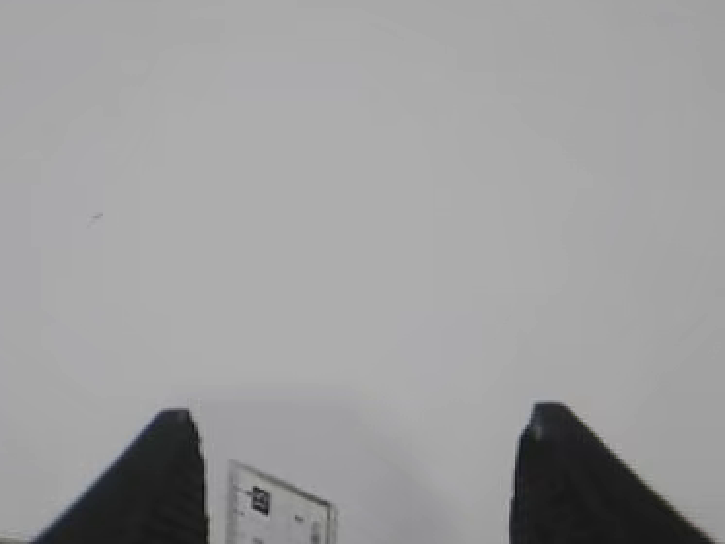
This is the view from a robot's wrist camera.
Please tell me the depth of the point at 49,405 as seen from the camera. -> Roughly 15.2 inches.
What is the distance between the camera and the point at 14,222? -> Roughly 18.4 inches.
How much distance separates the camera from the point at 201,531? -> Roughly 4.5 inches.
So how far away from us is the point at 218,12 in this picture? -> Roughly 23.3 inches.
